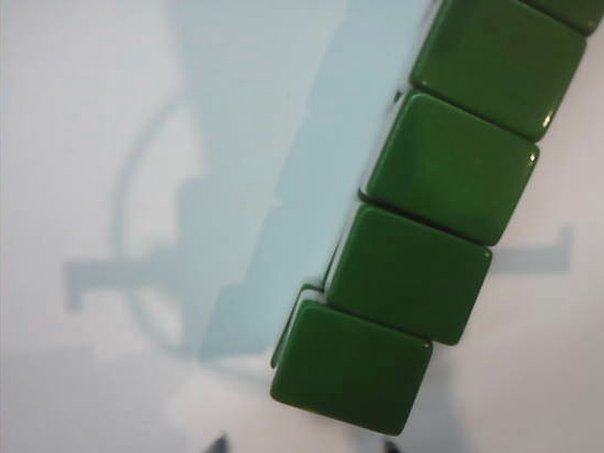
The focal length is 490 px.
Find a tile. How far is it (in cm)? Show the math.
Position in the image: (453, 169)
Opposite edges: (386, 141), (516, 201)
Span in pixels = sqrt((516 - 386)^2 + (201 - 141)^2) = 143 px
True span ≈ 4.3 cm
Depth = focal length * true span / span in pixels = 490 * 4.3 / 143 = 14.7 cm
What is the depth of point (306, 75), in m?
0.181
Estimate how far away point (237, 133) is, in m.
0.182
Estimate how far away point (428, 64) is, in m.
0.140
